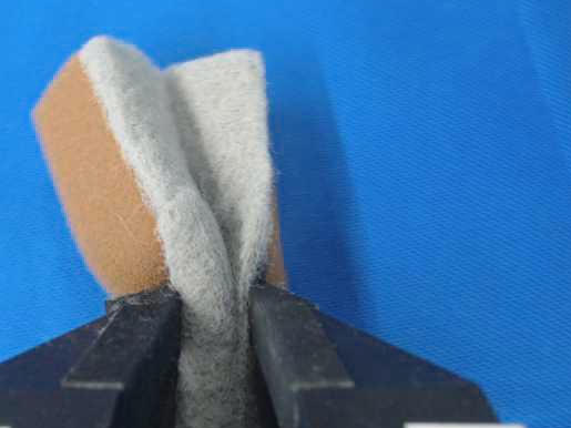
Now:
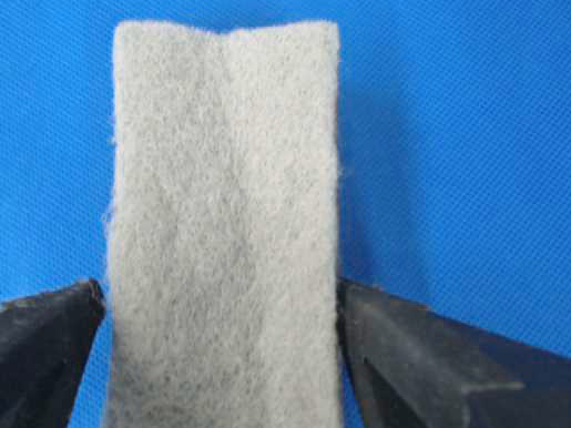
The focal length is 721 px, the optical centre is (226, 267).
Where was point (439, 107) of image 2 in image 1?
[351, 122]
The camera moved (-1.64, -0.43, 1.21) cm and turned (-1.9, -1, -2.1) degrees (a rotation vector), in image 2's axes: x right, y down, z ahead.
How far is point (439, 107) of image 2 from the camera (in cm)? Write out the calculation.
In image 1: (351, 122)
Lens distortion: small
Corrected for the turn = (351, 122) rotated by (1.9, 1, 2.1) degrees = (371, 101)
Disparity in x = 371 − 439 = -68 px
Pixels from centre = 371 − 226 = 145 px
Depth = (focal length × move right − pixels from centre × move ahead) ÷ disparity = (721 × (-1.64) − 145 × 1.21) ÷ (-68) = (-1182.44 − 175.45) ÷ (-68) = -1357.89 ÷ (-68) = 20.0 cm
